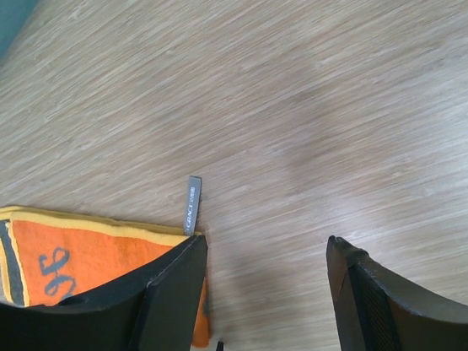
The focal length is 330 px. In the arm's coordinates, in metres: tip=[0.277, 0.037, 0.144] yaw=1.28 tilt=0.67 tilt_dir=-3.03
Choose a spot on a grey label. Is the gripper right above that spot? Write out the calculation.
Grey label: pixel (196, 183)
Spot straight below the gripper: (315, 184)
Gap right in the image ≈ -0.108 m
Gap up in the image ≈ -0.006 m
Image right, in the arm's axes = (cos(yaw), sin(yaw)) = (cos(1.28), sin(1.28)) = (0.287, 0.958)
Image up, in the arm's axes = (-sin(yaw), cos(yaw)) = (-0.958, 0.287)
Move = gap right × image right + gap up × image up = -0.108 × (0.287, 0.958) + (-0.006) × (-0.958, 0.287) = (-0.025, -0.105) m
Goal = tip + move = (0.277, 0.037) + (-0.025, -0.105) = (0.252, -0.068) m
Length of the move = √((-0.025)² + (-0.105)²) = 0.108 m
Lined up (within 0.02 m)? 0.108 ≥ 0.02, so no
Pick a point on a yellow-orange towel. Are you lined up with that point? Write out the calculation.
Yellow-orange towel: pixel (56, 255)
Spot straight below the gripper: (315, 184)
Gap right in the image ≈ -0.274 m
Gap up in the image ≈ -0.093 m
Image right, in the arm's axes = (cos(yaw), sin(yaw)) = (cos(1.28), sin(1.28)) = (0.287, 0.958)
Image up, in the arm's axes = (-sin(yaw), cos(yaw)) = (-0.958, 0.287)
Move = gap right × image right + gap up × image up = -0.274 × (0.287, 0.958) + (-0.093) × (-0.958, 0.287) = (0.010, -0.289) m
Goal = tip + move = (0.277, 0.037) + (0.010, -0.289) = (0.287, -0.252) m
Length of the move = √(0.010² + (-0.289)²) = 0.289 m
Lined up (within 0.02 m)? 0.289 ≥ 0.02, so no
